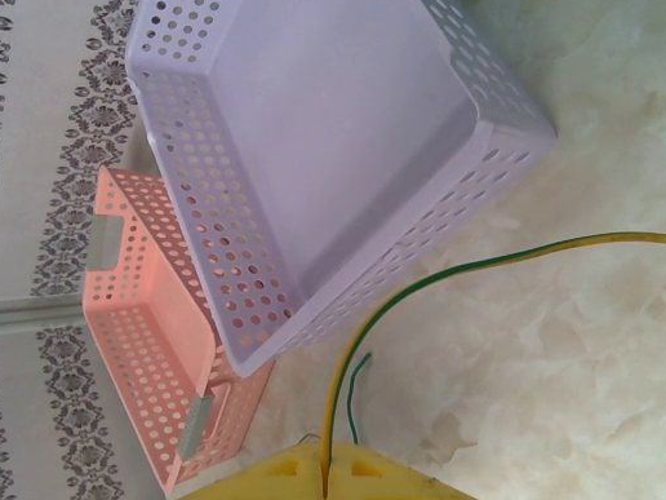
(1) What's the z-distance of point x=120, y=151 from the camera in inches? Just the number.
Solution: 24.9
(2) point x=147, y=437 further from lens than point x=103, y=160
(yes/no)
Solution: no
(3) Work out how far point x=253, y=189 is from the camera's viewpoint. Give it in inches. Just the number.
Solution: 18.4
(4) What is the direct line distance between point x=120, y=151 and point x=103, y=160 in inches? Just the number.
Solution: 1.0
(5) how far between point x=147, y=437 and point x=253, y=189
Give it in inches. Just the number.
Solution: 11.0
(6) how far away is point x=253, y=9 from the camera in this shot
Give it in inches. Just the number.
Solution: 18.1
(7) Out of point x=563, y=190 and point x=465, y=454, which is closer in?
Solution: point x=563, y=190
